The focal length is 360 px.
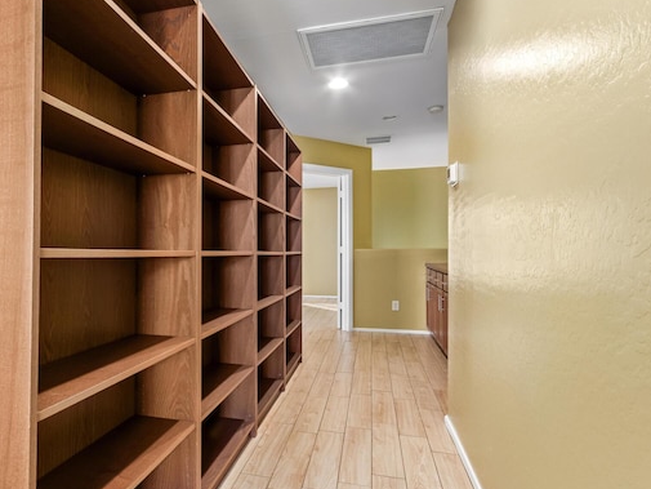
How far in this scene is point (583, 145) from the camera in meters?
0.82

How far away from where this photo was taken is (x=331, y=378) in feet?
9.19

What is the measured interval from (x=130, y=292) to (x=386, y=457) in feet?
4.66

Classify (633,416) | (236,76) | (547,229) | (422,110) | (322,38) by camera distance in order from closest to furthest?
(633,416), (547,229), (236,76), (322,38), (422,110)

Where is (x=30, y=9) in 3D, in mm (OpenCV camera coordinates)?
(-578, -458, 670)

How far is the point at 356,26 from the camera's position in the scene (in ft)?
7.13

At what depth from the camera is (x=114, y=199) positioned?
121cm

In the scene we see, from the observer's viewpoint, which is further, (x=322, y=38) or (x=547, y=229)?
(x=322, y=38)

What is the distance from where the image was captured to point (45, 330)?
940 millimetres

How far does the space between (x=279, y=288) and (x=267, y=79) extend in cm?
165

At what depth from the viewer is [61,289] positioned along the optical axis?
100 cm

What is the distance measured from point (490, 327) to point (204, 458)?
1337 mm

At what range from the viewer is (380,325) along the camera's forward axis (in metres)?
4.43

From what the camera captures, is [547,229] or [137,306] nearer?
[547,229]

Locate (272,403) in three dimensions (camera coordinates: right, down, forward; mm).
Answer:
(-353, 1045, 2289)

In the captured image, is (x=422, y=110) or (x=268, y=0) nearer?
(x=268, y=0)

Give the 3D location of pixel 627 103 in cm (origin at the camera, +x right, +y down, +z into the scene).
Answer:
(54, -25, 69)

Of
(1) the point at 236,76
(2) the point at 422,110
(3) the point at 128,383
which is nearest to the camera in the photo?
(3) the point at 128,383

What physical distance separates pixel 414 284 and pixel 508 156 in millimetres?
3249

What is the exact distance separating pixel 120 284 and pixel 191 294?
26 centimetres

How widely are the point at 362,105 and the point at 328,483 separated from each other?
9.82 feet

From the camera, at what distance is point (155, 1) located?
4.15 feet

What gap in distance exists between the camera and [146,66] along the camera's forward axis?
113 centimetres
